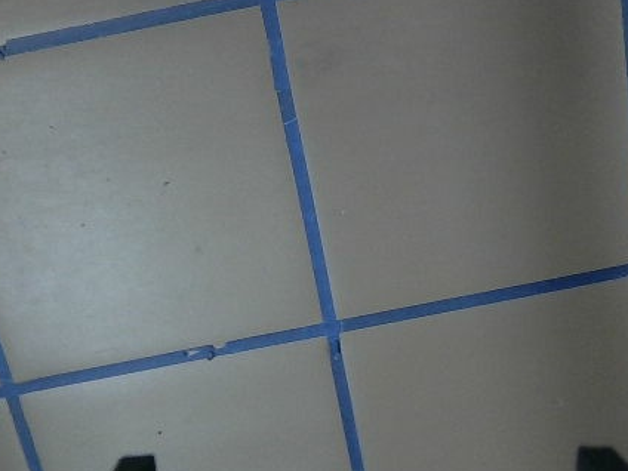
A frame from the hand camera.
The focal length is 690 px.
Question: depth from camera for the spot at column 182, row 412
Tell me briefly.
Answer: The depth is 53.1 centimetres.

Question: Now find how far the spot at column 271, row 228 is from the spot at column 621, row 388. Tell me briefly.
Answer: Estimated: 29.7 centimetres.

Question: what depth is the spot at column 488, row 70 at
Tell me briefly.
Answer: Maybe 47.0 centimetres.

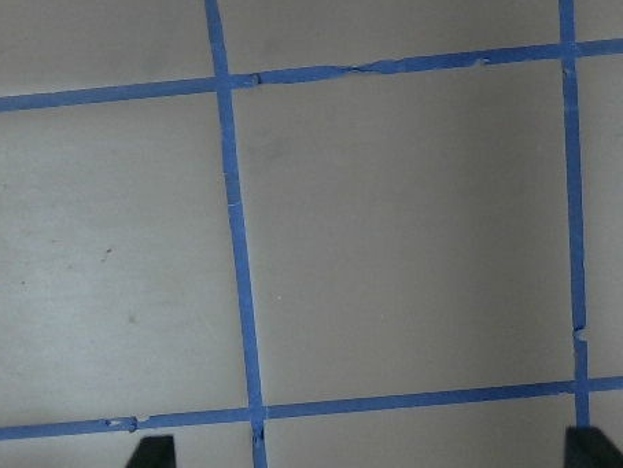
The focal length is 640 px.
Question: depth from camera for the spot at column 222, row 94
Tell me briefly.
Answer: The depth is 44.2 centimetres.

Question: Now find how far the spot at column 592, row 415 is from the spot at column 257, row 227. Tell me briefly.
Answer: Estimated: 28.2 centimetres.

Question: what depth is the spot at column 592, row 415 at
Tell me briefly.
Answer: Maybe 47.2 centimetres.

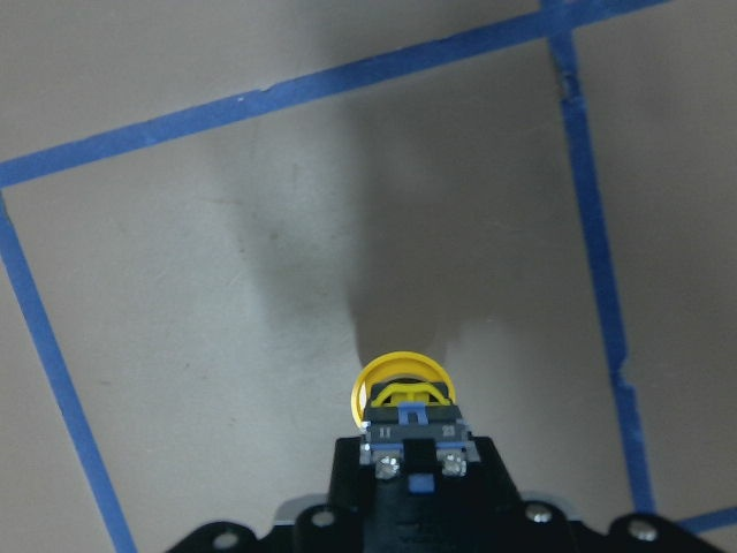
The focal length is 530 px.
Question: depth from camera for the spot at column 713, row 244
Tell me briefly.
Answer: The depth is 23.2 centimetres.

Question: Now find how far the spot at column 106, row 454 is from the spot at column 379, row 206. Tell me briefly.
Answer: Estimated: 16.8 centimetres.

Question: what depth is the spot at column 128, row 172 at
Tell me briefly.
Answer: Maybe 22.1 centimetres.

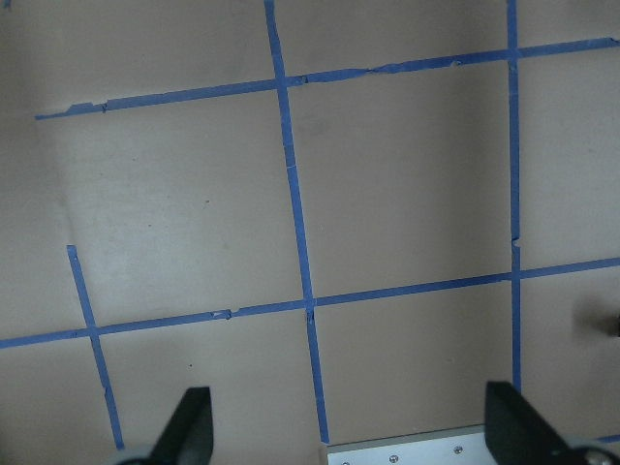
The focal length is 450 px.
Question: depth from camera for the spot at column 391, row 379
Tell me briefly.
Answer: The depth is 54.2 centimetres.

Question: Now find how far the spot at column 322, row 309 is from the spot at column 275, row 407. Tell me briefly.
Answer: Estimated: 13.8 centimetres.

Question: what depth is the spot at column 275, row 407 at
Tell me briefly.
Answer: Maybe 54.5 centimetres.

